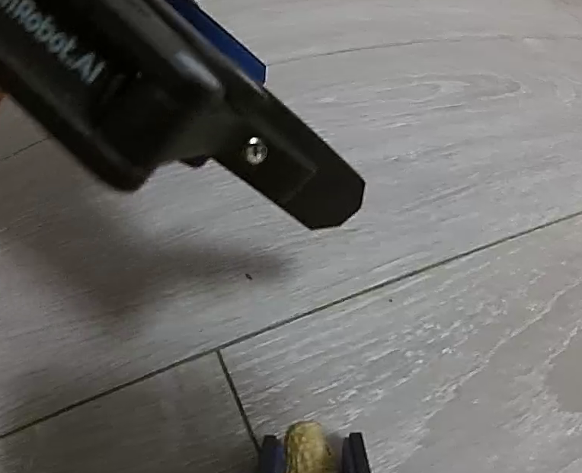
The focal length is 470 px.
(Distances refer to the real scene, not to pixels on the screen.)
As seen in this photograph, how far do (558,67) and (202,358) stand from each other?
1.050 feet

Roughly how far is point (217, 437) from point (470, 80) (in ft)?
0.822

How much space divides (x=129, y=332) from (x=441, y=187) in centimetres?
14.2

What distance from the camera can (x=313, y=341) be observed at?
151mm

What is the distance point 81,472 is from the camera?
123mm

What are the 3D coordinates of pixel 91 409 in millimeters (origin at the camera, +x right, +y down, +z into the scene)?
(-68, 55, 138)

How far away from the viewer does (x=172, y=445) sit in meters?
0.129

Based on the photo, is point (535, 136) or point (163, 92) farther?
point (535, 136)

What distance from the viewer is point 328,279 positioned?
0.547 ft

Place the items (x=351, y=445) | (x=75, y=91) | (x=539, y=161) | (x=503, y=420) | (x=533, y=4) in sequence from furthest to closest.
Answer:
1. (x=533, y=4)
2. (x=539, y=161)
3. (x=503, y=420)
4. (x=351, y=445)
5. (x=75, y=91)

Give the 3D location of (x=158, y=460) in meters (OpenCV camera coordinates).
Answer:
(-0.042, 0.067, 0.126)

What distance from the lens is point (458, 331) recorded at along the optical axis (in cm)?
15.0

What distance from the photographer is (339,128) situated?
0.230 metres

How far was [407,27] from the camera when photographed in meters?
0.324

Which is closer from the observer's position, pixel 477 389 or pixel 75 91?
pixel 75 91

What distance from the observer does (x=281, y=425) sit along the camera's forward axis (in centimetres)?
13.1

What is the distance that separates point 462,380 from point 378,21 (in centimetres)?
29.0

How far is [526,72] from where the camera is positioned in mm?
280

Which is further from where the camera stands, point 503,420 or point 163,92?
point 503,420

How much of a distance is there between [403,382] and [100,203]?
154 millimetres

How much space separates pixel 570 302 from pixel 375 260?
8.0cm

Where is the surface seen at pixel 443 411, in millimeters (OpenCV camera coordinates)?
(48, 53, 131)

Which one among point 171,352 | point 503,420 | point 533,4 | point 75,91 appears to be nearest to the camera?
point 75,91
